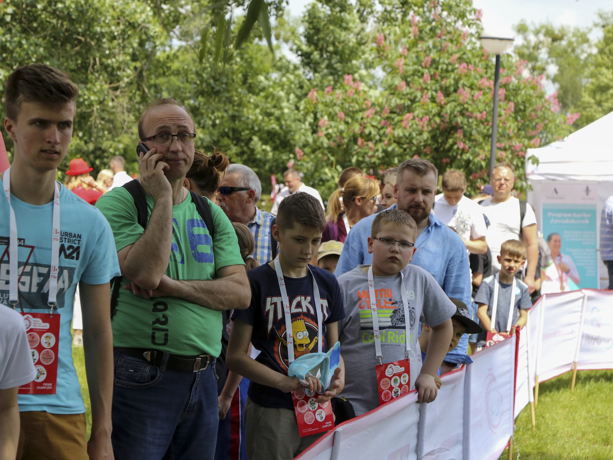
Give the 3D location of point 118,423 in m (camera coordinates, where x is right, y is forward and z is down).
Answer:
(-0.67, 2.36, 0.69)

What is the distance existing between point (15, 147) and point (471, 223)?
508 centimetres

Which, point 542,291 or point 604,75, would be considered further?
point 604,75

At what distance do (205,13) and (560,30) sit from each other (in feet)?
199

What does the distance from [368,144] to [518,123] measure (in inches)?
123

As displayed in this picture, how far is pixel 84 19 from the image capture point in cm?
1353

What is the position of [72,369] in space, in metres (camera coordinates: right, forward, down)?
(-0.71, 2.01, 0.42)

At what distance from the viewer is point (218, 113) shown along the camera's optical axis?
708 inches

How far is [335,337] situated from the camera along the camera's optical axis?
2886mm

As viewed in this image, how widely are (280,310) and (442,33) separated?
12.3 m

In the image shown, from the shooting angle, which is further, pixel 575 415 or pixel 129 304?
pixel 575 415

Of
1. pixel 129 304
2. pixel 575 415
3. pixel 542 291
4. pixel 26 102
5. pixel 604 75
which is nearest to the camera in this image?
pixel 26 102

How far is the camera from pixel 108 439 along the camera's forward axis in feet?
6.77

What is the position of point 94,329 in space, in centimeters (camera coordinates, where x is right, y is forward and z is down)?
(-67, 207, 31)

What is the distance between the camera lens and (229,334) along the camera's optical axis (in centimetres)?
354

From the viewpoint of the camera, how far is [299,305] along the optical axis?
9.07 feet

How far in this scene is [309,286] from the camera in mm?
2830

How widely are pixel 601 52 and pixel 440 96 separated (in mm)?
29948

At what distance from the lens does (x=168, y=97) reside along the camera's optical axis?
8.62 feet

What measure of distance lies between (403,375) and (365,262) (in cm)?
70

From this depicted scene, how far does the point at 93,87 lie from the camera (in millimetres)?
14425

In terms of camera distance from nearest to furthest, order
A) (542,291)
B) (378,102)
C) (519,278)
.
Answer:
(519,278)
(542,291)
(378,102)

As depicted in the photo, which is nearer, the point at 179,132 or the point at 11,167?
the point at 11,167
